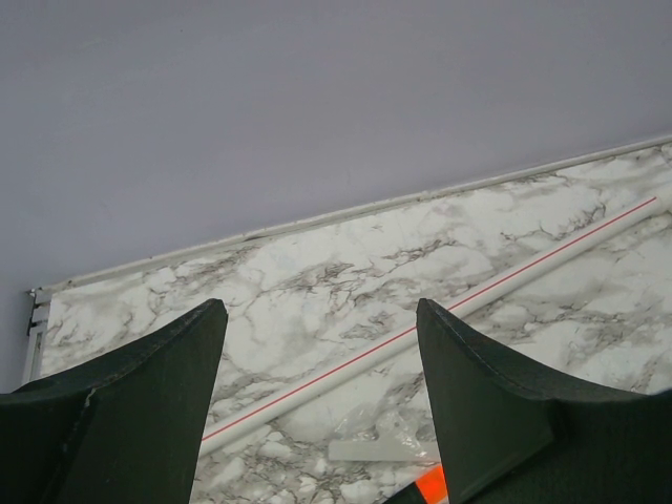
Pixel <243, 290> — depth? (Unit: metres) 0.562 m
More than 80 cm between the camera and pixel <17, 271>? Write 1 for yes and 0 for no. 0
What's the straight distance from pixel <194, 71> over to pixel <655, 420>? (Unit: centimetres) 41.5 cm
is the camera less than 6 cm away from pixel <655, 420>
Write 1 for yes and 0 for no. 1
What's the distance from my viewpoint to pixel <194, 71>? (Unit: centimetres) 37.4 cm
